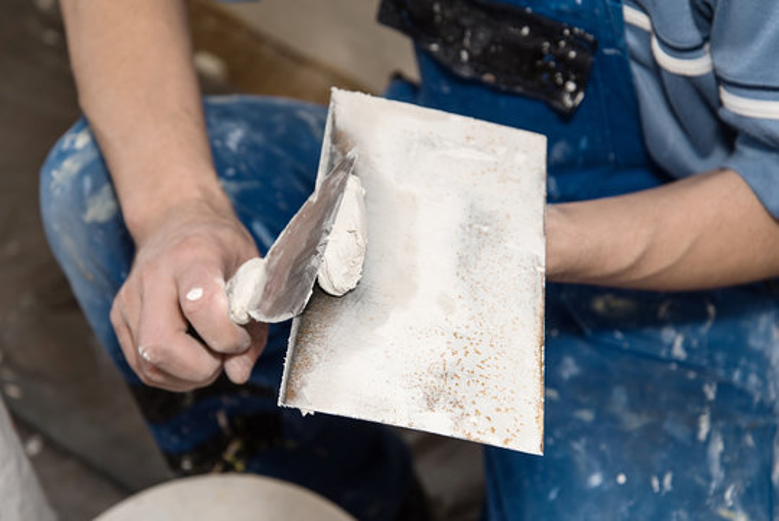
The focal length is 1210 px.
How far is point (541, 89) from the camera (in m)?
1.158
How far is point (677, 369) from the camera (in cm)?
120.9
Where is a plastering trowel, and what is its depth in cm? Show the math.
Location: (432, 281)
Endpoints: (429, 429), (438, 113)
Apparent size = √((438 - 429)² + (429 - 113)²) = 316 px
Physical size ≈ 25.0 cm
Depth = focal length × physical size / apparent size = 1210 × 25.0 / 316 = 95.7 cm
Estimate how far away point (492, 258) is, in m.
0.982
